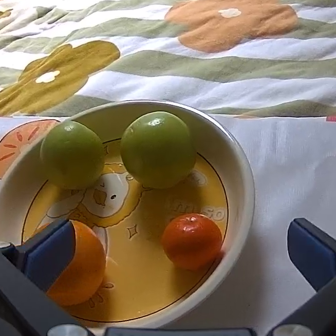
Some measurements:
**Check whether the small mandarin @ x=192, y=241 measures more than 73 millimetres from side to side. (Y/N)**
N

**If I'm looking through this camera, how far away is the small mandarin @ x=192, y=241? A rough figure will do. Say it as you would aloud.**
two hundred twenty-three millimetres

